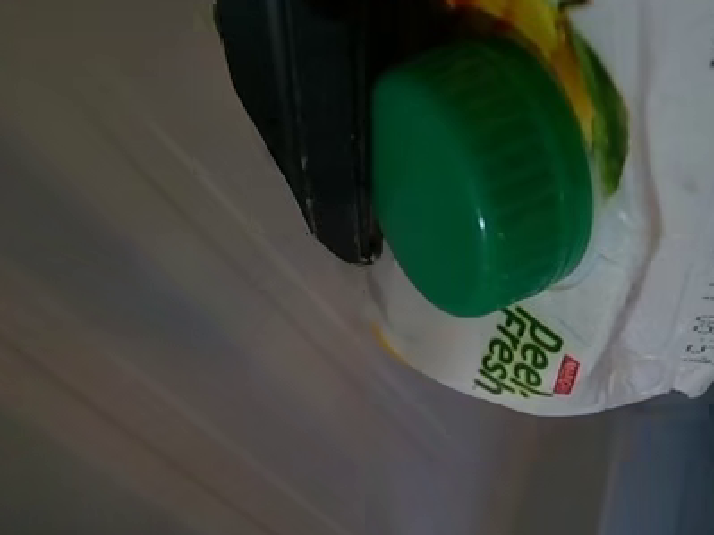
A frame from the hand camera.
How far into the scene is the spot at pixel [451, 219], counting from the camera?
roughly 7.1 centimetres
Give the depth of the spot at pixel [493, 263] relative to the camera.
roughly 7.1 centimetres
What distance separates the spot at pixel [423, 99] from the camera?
roughly 6.9 centimetres
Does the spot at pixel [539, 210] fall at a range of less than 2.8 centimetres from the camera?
no
